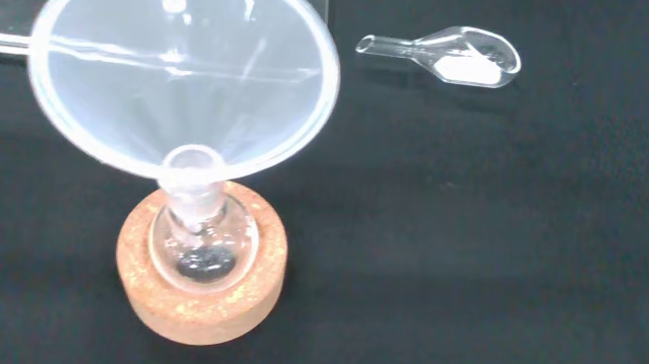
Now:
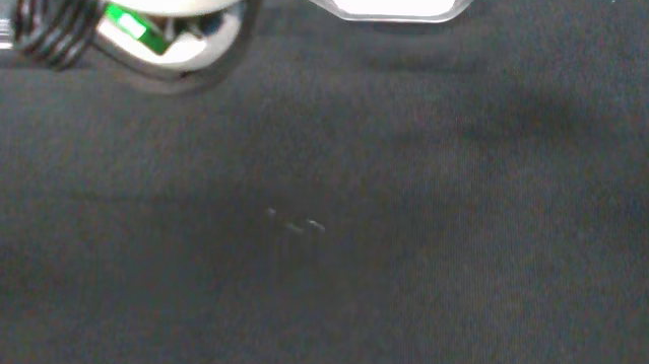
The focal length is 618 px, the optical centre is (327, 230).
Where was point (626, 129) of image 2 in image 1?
[588, 147]
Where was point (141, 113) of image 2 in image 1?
[348, 125]
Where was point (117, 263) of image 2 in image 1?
[358, 200]
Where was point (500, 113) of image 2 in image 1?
[530, 136]
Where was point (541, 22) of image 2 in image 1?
[542, 92]
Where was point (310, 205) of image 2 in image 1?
[448, 176]
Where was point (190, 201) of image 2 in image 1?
[387, 171]
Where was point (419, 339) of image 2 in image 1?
[512, 237]
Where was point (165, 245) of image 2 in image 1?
[380, 192]
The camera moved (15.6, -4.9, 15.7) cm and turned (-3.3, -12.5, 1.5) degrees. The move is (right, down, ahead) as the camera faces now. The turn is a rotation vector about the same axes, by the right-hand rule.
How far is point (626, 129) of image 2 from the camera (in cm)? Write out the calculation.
Match in image 1: (588, 147)
Lens distortion: small
Without the rotation = (588, 147) rotated by (3.3, 12.5, -1.5) degrees = (767, 87)
Shift in x = 767 - 626 = 141 px
Pixels from centre = 767 - 327 = 440 px
Depth = (focal length * move right - pixels from centre * move ahead) / shift = (618 * 15.6 - 440 * 15.7) / 141 = (9640.8 - 6908) / 141 = 2732.8 / 141 = 19.4 cm
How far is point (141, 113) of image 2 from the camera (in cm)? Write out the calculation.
Match in image 1: (348, 125)
Lens distortion: small
Without the rotation = (348, 125) rotated by (3.3, 12.5, -1.5) degrees = (484, 82)
Shift in x = 484 - 141 = 343 px
Pixels from centre = 484 - 327 = 157 px
Depth = (focal length * move right - pixels from centre * move ahead) / shift = (618 * 15.6 - 157 * 15.7) / 343 = (9640.8 - 2464.9) / 343 = 7175.9 / 343 = 20.9 cm
